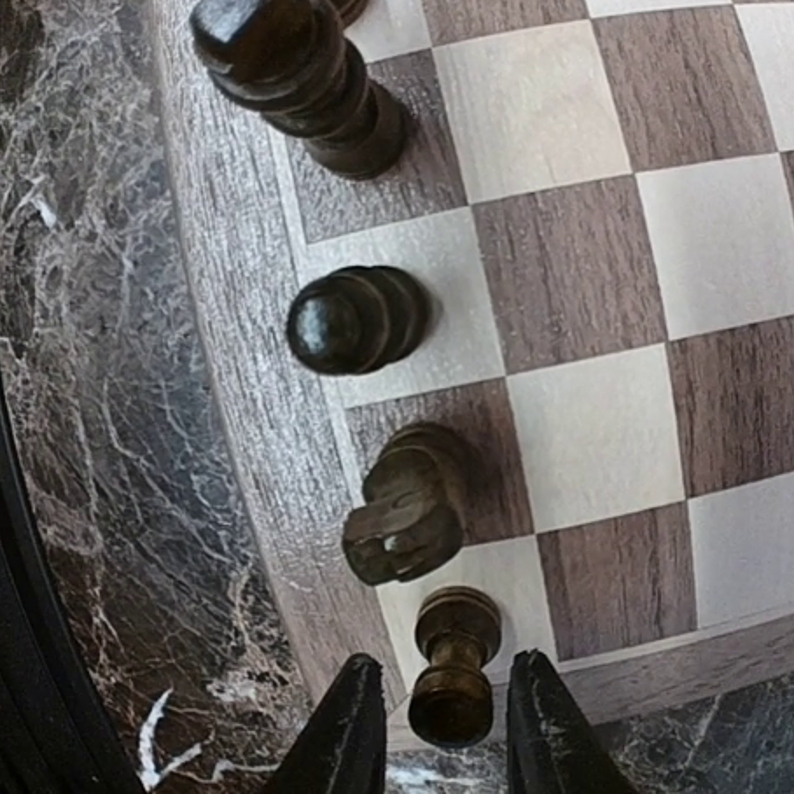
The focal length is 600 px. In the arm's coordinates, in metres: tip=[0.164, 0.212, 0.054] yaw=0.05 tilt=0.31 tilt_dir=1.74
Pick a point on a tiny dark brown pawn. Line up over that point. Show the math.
Tiny dark brown pawn: pixel (457, 632)
Where the gripper would land: (446, 680)
Gap right in the picture ≈ 0.002 m
Gap up in the picture ≈ 0.005 m
Picture right, in the arm's axes = (cos(yaw), sin(yaw)) = (cos(0.05), sin(0.05)) = (0.999, 0.050)
Picture up, in the arm's axes = (-sin(yaw), cos(yaw)) = (-0.050, 0.999)
Move = gap right × picture right + gap up × picture up = 0.002 × (0.999, 0.050) + 0.005 × (-0.050, 0.999) = (0.002, 0.005) m
Goal = tip + move = (0.164, 0.212) + (0.002, 0.005) = (0.166, 0.217) m
Length of the move = √(0.002² + 0.005²) = 0.005 m
Lined up to begin with (within 0.02 m)? 0.005 < 0.02, so yes
